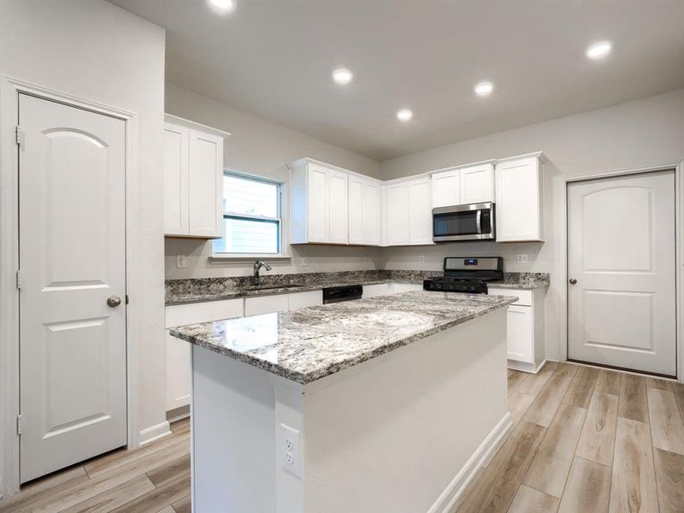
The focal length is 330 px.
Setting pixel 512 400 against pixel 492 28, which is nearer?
pixel 492 28

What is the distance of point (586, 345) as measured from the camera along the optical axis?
11.6 feet

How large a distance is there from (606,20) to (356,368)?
109 inches

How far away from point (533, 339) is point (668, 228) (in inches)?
65.8

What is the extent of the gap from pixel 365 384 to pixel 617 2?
270cm

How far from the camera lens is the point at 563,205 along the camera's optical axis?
3.63m

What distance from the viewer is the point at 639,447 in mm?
1939

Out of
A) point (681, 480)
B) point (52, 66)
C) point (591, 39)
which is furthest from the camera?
point (591, 39)

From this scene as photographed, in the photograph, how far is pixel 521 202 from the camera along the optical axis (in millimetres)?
3584

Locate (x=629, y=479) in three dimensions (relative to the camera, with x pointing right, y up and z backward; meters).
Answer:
(1.51, -1.17, -1.67)

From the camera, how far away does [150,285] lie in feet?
7.42

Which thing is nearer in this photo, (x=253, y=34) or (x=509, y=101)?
(x=253, y=34)

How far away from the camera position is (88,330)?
203 centimetres

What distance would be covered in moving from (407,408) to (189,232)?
7.49ft

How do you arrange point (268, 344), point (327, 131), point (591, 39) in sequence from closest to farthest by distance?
point (268, 344), point (591, 39), point (327, 131)

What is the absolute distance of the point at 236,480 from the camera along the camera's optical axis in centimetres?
119

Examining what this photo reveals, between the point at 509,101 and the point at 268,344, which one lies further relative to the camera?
the point at 509,101

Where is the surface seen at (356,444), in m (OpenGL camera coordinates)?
(0.05, -0.59, -1.06)

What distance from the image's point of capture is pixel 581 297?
356 cm

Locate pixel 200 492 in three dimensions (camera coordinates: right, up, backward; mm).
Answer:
(-563, -948, -1376)

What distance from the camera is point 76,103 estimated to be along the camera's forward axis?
1998 millimetres

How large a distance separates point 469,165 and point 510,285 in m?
1.51

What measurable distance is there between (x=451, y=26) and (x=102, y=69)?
2231 millimetres
